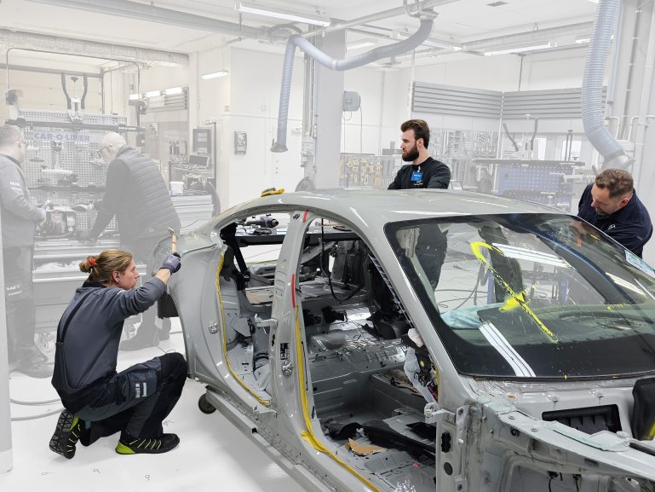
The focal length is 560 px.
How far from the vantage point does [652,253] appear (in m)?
5.35

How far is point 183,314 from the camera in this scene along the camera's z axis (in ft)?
10.8

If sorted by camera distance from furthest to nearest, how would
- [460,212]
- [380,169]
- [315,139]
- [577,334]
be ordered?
[380,169] → [315,139] → [460,212] → [577,334]

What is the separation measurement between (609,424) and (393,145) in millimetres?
10293

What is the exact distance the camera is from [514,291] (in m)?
2.12

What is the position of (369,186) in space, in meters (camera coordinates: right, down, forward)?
(0.72, -1.02, 9.63)

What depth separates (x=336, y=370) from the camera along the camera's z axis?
3017mm

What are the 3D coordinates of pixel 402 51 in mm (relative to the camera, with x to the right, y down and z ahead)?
(888, -2298, 6628)

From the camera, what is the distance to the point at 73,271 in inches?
188

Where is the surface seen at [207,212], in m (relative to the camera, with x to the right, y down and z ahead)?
(-1.31, -0.36, 6.14)

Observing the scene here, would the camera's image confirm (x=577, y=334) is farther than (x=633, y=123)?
No

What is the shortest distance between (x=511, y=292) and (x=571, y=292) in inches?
11.3

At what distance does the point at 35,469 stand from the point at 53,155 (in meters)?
2.91

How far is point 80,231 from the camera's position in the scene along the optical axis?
510 cm

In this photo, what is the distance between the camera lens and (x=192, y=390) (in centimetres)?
394

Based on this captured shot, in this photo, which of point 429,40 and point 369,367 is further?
point 429,40

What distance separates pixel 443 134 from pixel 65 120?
239 inches

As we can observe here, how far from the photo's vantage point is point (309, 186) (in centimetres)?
823

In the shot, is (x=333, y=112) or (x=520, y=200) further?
(x=333, y=112)

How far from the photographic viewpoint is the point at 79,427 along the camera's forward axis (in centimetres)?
307

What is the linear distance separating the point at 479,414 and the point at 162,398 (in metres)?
2.06

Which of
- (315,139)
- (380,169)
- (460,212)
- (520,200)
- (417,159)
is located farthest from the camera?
(380,169)

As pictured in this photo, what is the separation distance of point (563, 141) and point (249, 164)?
5.94m
